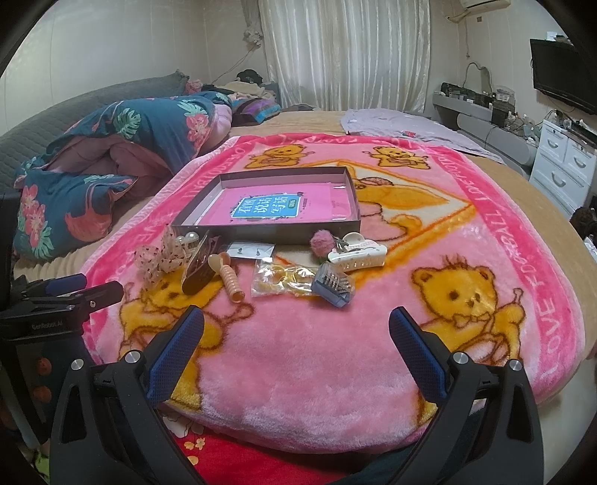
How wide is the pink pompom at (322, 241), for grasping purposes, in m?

0.030 m.

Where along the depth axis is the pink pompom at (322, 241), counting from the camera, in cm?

28.7 cm.

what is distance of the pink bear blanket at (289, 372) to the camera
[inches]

7.6 in.

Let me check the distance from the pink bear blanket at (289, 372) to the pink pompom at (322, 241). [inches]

6.4 in.

